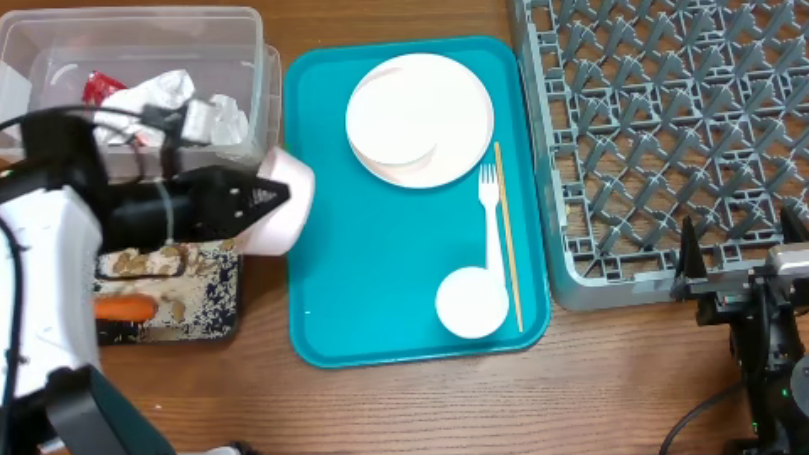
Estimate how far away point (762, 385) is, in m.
0.667
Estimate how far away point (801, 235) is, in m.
0.717
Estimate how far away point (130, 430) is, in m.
0.436
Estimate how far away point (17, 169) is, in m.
0.566
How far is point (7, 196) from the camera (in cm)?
54.5
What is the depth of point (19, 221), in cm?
52.3
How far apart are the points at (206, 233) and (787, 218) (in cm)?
54.1
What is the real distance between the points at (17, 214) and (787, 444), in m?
0.606
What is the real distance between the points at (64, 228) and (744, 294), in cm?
55.2
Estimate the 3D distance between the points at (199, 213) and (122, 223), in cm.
6.2
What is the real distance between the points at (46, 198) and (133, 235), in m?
0.122
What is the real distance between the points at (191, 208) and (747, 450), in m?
0.525
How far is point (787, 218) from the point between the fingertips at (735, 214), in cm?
4.8
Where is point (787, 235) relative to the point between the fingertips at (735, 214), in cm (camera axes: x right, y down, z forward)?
5.0, 2.0, -0.3
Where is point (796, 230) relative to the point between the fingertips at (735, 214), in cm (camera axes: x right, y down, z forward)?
4.8, 1.3, -2.6
